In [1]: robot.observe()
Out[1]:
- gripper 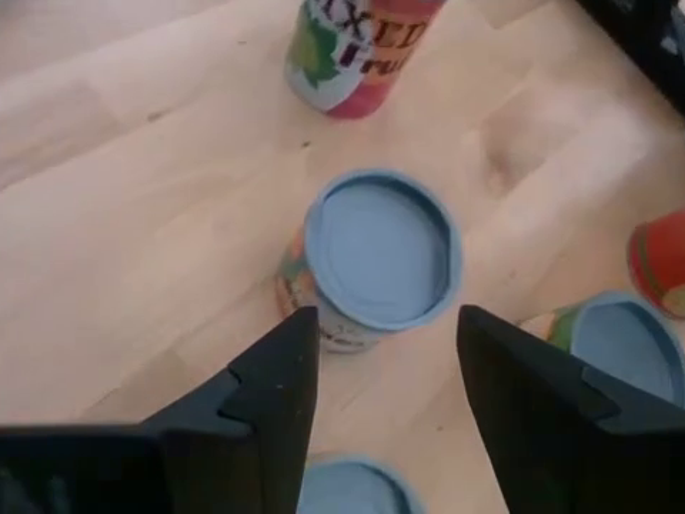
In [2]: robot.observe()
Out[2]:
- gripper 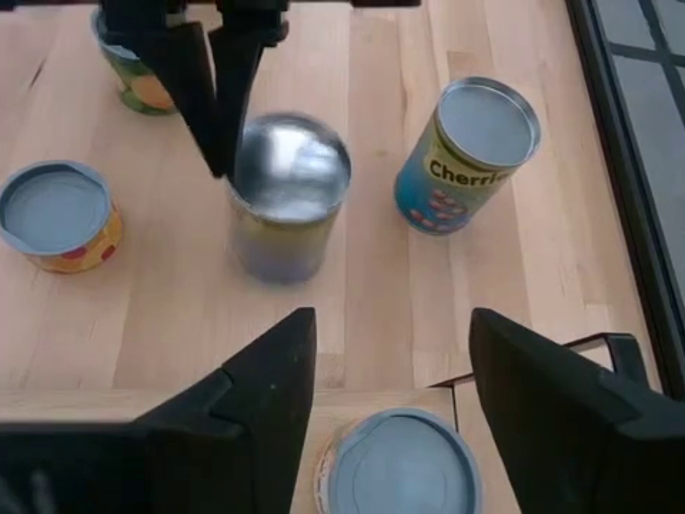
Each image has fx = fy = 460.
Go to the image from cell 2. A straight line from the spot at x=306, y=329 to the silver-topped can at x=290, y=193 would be 15 centimetres long.
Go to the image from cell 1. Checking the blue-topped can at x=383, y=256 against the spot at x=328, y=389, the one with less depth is the blue-topped can at x=383, y=256.
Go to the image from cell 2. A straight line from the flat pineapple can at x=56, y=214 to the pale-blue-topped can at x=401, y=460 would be 24 centimetres long.
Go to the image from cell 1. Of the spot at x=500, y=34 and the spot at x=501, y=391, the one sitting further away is the spot at x=500, y=34.
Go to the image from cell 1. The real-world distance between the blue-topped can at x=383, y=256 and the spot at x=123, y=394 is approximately 11 centimetres.
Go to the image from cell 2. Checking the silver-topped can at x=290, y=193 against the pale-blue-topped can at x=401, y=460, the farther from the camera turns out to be the silver-topped can.
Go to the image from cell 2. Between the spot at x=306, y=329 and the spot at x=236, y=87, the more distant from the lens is the spot at x=236, y=87.
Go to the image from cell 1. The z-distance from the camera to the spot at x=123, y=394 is 18 centimetres.
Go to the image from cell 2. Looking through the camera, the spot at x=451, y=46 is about 44 centimetres away.
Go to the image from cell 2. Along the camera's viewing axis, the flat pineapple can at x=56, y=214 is 28 centimetres out.
